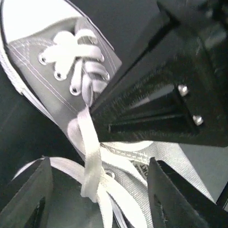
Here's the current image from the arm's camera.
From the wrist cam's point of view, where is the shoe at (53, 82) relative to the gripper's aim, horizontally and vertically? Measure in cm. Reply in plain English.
Move 3.5 centimeters to the left and 1.0 centimeters up to align with the shoe at (53, 82).
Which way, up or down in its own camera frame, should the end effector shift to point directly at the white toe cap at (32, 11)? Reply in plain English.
Up, in its own frame.
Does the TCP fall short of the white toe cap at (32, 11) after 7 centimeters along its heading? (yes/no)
Yes
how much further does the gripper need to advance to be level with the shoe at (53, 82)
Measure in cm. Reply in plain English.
Around 7.6 centimeters to go.
